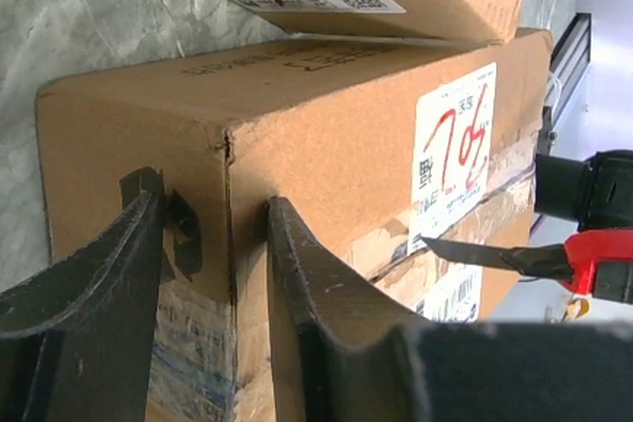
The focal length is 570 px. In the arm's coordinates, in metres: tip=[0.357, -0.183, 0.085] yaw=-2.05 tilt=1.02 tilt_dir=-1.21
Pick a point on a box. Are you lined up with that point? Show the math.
Box: pixel (355, 122)
Going straight down, the gripper lands at: (214, 208)
Offset right in the picture ~ 0.045 m
Offset up in the picture ~ 0.019 m
Picture right, in the arm's axes = (cos(yaw), sin(yaw)) = (cos(-2.05), sin(-2.05)) = (-0.461, -0.887)
Picture up, in the arm's axes = (-sin(yaw), cos(yaw)) = (0.887, -0.461)
Move = offset right * picture right + offset up * picture up = 0.045 * (-0.461, -0.887) + 0.019 * (0.887, -0.461) = (-0.004, -0.049) m
New position = tip + move = (0.357, -0.183) + (-0.004, -0.049) = (0.353, -0.232) m
Distance to move = sqrt((-0.004)**2 + (-0.049)**2) = 0.049 m
Lined up (within 0.02 m)? 0.049 >= 0.02, so no
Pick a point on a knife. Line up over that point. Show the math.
Knife: pixel (632, 261)
Going straight down, the gripper lands at: (214, 208)
Offset right in the picture ~ 0.109 m
Offset up in the picture ~ -0.025 m
Picture right, in the arm's axes = (cos(yaw), sin(yaw)) = (cos(-2.05), sin(-2.05)) = (-0.461, -0.887)
Picture up, in the arm's axes = (-sin(yaw), cos(yaw)) = (0.887, -0.461)
Move = offset right * picture right + offset up * picture up = 0.109 * (-0.461, -0.887) + (-0.025) * (0.887, -0.461) = (-0.072, -0.085) m
New position = tip + move = (0.357, -0.183) + (-0.072, -0.085) = (0.285, -0.268) m
Distance to move = sqrt((-0.072)**2 + (-0.085)**2) = 0.111 m
Lined up before moving (within 0.02 m)? 0.111 >= 0.02, so no
